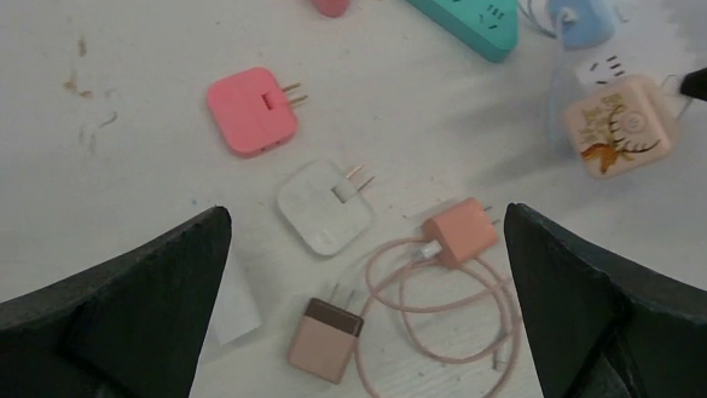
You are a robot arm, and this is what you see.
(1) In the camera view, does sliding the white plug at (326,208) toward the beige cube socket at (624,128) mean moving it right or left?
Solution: Right
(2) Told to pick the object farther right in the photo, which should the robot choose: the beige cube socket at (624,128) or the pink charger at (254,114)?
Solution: The beige cube socket
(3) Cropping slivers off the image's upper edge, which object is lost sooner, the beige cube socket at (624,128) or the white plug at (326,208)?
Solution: The beige cube socket
